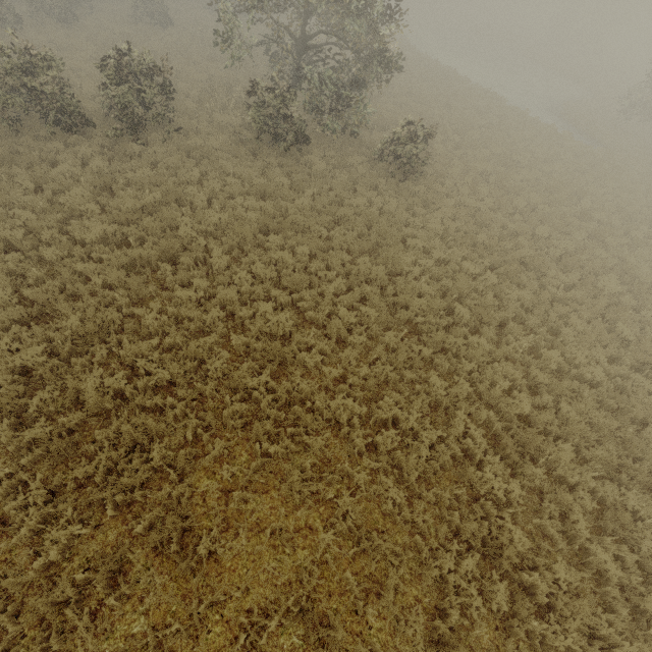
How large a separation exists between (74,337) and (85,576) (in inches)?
178

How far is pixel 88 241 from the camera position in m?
8.96

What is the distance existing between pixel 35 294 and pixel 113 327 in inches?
66.3

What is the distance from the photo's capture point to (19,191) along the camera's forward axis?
32.7 feet

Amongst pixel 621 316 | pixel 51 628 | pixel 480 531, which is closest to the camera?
pixel 51 628

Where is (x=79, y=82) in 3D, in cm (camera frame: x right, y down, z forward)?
(-1182, -1172, 1566)

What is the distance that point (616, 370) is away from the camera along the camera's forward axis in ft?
31.6

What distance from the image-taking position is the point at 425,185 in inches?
583

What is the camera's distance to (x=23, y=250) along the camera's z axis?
870 centimetres

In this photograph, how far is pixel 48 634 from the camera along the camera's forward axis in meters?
4.57

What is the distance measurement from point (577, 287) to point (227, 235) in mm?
12249

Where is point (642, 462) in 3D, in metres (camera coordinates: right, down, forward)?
(7.52, 3.23, 7.75)

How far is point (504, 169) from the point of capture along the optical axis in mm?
17750

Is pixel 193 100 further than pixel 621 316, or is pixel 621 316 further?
pixel 193 100

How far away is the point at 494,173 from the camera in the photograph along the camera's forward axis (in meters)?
17.6

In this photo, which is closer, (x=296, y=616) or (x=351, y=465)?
(x=296, y=616)

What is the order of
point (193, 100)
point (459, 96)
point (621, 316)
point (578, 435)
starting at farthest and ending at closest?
point (459, 96), point (193, 100), point (621, 316), point (578, 435)

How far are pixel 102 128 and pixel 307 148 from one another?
8635 mm

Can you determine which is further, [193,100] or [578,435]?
[193,100]

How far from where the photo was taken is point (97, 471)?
5707 millimetres

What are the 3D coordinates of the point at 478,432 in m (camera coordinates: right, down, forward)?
(3.47, 2.42, 7.43)
